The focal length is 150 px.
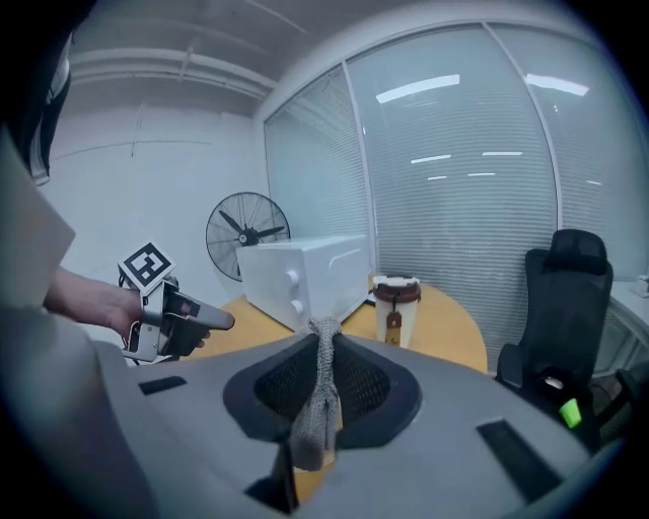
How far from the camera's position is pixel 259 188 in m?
1.53

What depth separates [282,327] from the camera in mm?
466

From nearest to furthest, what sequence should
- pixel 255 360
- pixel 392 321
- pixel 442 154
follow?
pixel 255 360
pixel 392 321
pixel 442 154

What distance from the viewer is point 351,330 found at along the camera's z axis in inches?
16.61

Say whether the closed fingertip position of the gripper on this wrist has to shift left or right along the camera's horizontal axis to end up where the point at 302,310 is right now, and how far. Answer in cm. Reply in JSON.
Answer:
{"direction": "left", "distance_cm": 4.8}

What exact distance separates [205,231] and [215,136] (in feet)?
3.35

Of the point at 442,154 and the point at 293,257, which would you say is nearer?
the point at 293,257

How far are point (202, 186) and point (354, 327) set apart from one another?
1.67 m

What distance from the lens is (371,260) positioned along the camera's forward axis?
97.7 centimetres

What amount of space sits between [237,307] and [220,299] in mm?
959

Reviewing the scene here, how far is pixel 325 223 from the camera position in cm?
115.8

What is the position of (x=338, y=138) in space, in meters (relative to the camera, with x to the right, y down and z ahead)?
(0.091, -0.857, 0.920)

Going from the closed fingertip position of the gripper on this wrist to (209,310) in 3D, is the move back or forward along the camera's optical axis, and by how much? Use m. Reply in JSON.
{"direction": "forward", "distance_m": 0.089}

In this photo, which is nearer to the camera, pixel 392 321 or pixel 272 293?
pixel 392 321

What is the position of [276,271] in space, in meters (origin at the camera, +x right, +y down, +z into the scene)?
(-0.134, 0.033, 0.405)

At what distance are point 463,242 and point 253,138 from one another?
2193mm

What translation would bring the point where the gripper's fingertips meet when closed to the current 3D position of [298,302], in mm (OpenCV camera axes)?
(-58, 54, 258)

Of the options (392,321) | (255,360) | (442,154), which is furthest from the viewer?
(442,154)

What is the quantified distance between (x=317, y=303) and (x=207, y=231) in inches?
52.07

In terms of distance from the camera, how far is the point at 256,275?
511mm

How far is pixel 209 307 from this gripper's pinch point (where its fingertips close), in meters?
0.19

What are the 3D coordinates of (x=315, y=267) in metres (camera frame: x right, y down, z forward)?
(-0.022, 0.019, 0.348)

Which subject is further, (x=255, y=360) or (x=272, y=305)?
(x=272, y=305)

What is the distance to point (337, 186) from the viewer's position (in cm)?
102.1

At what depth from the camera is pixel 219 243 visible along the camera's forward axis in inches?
46.39

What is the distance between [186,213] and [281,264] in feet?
4.50

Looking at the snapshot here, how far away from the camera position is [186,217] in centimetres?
105.2
